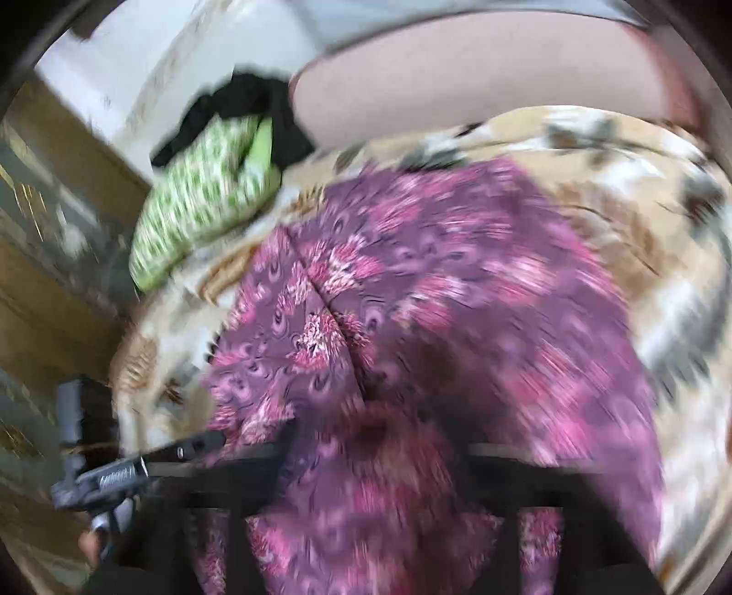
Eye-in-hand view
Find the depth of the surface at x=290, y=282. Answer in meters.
0.297 meters
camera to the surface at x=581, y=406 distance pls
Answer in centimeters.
14.0 centimeters
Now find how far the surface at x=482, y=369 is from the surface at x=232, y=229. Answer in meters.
0.520 meters
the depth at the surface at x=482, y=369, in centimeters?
18.4 centimeters
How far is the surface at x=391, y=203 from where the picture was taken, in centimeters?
26.8 centimeters
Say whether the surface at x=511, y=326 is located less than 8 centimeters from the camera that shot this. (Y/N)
N
